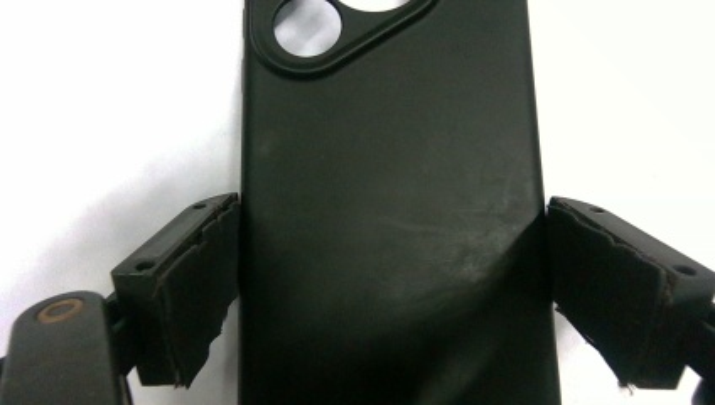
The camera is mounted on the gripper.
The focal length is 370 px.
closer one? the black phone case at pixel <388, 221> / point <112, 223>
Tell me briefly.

The nearer one is the black phone case at pixel <388, 221>.

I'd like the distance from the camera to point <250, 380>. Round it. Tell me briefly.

I'd estimate 8 cm.

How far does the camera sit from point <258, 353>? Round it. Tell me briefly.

It's about 8 cm away.

